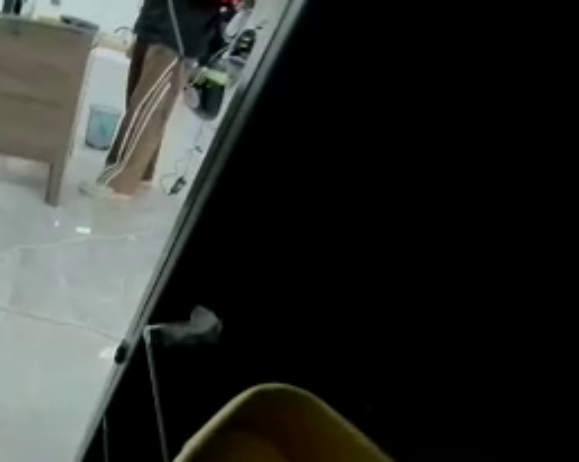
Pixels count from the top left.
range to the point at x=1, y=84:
1.001 meters.
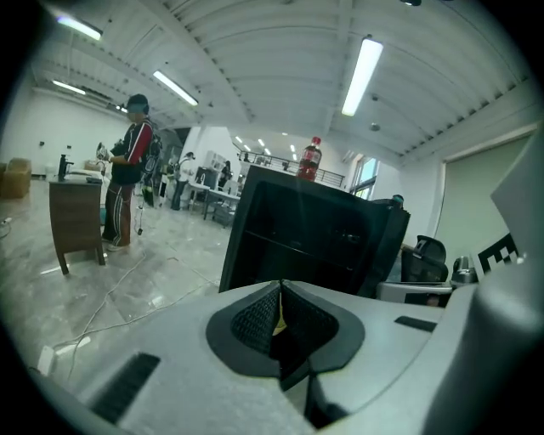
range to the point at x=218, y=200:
3.244 meters.
